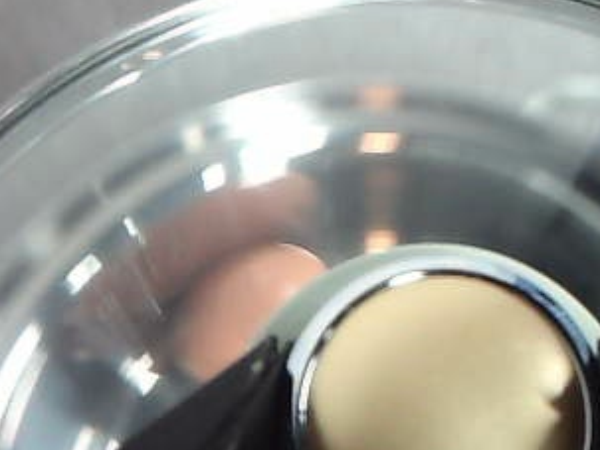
Relative to the camera, the pale knob at [444, 419] sits at a depth of 4.3 inches.
In this image, the depth of the spot at pixel [377, 300] is roughly 4.6 inches.
From the lens, the spot at pixel [573, 417] is about 4.3 inches away.
Comparing the spot at pixel [0, 347] with the spot at pixel [226, 421], the nearer to the camera is the spot at pixel [226, 421].
distance from the spot at pixel [523, 90] to the spot at pixel [422, 403] is roughly 5.9 inches
From the viewpoint of this photo, the spot at pixel [422, 403] is 4.3 inches away.
